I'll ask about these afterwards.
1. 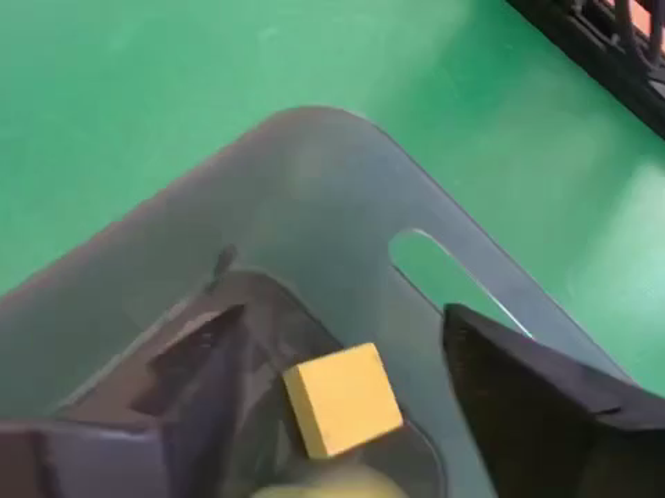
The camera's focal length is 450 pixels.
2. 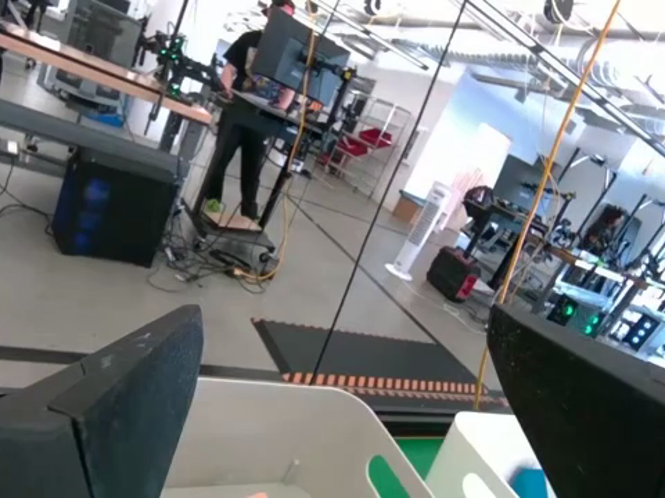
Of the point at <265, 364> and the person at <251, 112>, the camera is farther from the person at <251, 112>.
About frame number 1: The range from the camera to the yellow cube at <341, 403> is 5.4 inches.
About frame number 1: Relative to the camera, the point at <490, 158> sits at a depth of 10.5 inches.
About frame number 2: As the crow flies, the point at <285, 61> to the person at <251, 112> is 15.2 inches.
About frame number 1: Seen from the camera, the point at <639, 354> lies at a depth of 9.9 inches.
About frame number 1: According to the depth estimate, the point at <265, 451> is 5.9 inches from the camera.
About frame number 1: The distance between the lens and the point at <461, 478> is 6.8 inches.
